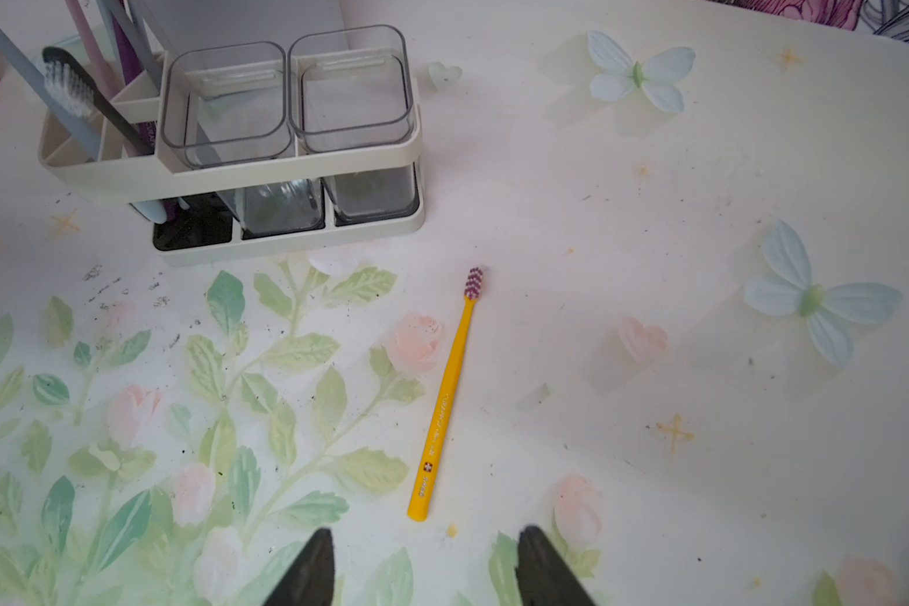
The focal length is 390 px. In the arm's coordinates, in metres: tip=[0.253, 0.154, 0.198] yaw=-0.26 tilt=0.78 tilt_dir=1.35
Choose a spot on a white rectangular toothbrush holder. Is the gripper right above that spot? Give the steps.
White rectangular toothbrush holder: at (240, 170)
Spot straight below the gripper: (439, 487)
Error right in the picture ≈ -0.124 m
Error up in the picture ≈ 0.178 m
Picture right, in the arm's axes = (cos(yaw), sin(yaw)) = (cos(-0.26), sin(-0.26)) = (0.966, -0.257)
Picture up, in the arm's axes = (-sin(yaw), cos(yaw)) = (0.257, 0.966)
Move = error right × picture right + error up × picture up = -0.124 × (0.966, -0.257) + 0.178 × (0.257, 0.966) = (-0.074, 0.204) m
Goal = tip + move = (0.253, 0.154) + (-0.074, 0.204) = (0.179, 0.358) m
Distance to move = √((-0.074)² + 0.204²) = 0.217 m
Lined up (within 0.02 m)? 0.217 ≥ 0.02, so no
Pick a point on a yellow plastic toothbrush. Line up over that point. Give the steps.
Yellow plastic toothbrush: at (441, 409)
Spot straight below the gripper: (439, 487)
Error right in the picture ≈ 0.002 m
Error up in the picture ≈ 0.050 m
Picture right, in the arm's axes = (cos(yaw), sin(yaw)) = (cos(-0.26), sin(-0.26)) = (0.966, -0.257)
Picture up, in the arm's axes = (-sin(yaw), cos(yaw)) = (0.257, 0.966)
Move = error right × picture right + error up × picture up = 0.002 × (0.966, -0.257) + 0.050 × (0.257, 0.966) = (0.015, 0.048) m
Goal = tip + move = (0.253, 0.154) + (0.015, 0.048) = (0.268, 0.202) m
Distance to move = √(0.015² + 0.048²) = 0.050 m
Lined up before the move (within 0.02 m)? 0.050 ≥ 0.02, so no
